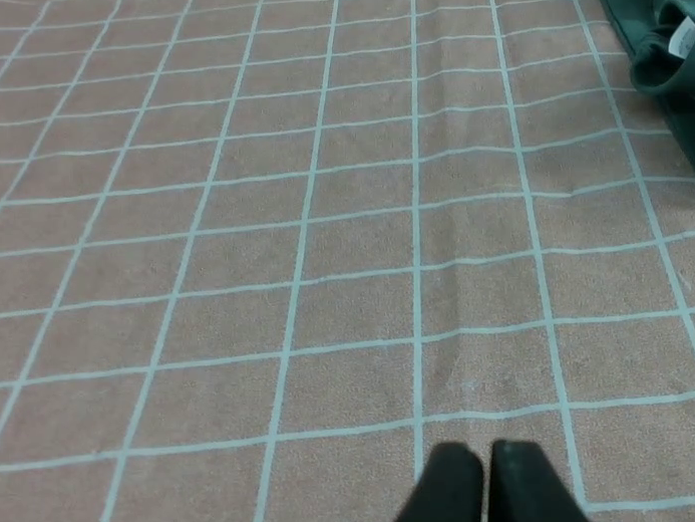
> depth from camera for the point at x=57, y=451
That's 312 mm.
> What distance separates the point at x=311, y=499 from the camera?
Approximately 276 mm.
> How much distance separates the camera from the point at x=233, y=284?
Roughly 365 mm from the viewpoint.
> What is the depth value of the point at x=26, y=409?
331 mm.
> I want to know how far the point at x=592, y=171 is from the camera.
Approximately 382 mm.
